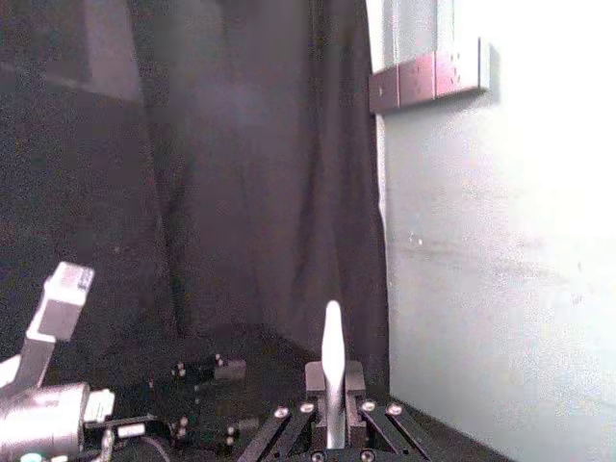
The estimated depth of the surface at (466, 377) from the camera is 31.7 inches.
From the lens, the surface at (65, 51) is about 26.0 inches away.
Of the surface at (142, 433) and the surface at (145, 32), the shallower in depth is the surface at (142, 433).
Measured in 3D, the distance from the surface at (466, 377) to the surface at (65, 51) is 39.4 inches.
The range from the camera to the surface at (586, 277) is 24.0 inches.
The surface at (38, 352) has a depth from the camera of 11.1 inches.
